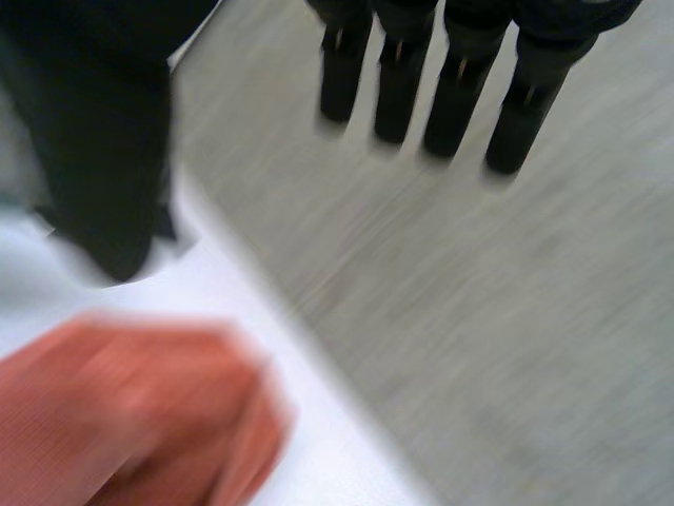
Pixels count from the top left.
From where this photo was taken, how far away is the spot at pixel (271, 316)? 62.5 centimeters
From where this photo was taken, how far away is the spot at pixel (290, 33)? 77.5 centimeters
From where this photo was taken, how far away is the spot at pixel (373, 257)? 69.7 centimeters
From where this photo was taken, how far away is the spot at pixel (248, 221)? 82.7 centimeters
